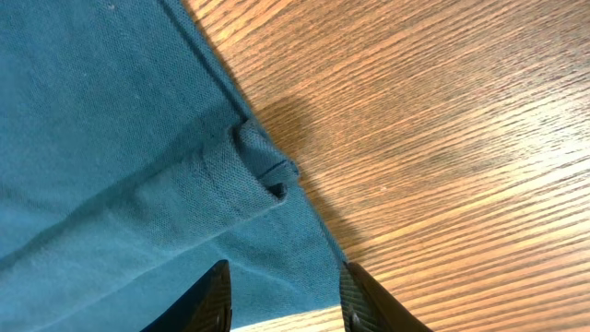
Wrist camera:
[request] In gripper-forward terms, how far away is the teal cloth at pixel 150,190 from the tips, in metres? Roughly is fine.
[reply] 0.07 m
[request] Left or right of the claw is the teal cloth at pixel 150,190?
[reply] left
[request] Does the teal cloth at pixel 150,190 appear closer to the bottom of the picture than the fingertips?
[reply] no
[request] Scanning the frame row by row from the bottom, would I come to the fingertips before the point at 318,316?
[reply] no
